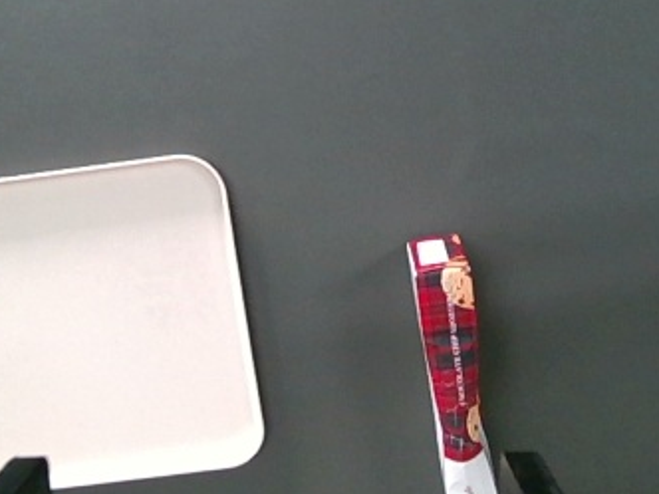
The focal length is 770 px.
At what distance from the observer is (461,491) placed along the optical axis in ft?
1.998

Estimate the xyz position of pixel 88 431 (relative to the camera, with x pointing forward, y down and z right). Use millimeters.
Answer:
(646, 153, -201)

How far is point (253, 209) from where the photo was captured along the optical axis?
60.5 centimetres

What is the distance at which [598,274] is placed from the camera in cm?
62.4

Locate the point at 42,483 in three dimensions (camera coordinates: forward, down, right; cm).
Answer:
(14.9, 4.5, -5.5)

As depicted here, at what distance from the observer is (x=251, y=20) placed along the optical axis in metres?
0.571

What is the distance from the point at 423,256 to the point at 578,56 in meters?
0.195

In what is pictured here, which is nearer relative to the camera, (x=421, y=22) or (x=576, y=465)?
(x=421, y=22)

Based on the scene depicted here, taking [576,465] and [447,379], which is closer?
[447,379]

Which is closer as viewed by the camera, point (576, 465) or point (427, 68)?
point (427, 68)

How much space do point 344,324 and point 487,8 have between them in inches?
10.66

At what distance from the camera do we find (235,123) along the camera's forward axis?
589 mm

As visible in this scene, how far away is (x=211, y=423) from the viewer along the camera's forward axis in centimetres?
64.4

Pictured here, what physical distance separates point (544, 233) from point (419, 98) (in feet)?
0.485

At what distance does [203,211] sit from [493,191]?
0.228 m

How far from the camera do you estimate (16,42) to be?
570mm

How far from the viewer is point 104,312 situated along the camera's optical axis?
0.622m

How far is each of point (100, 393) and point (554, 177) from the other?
407 millimetres

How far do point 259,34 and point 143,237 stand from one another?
18.1 cm

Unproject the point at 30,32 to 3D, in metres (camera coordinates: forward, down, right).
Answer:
(0.569, -0.161, -0.225)

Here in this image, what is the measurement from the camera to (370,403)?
64.4 cm
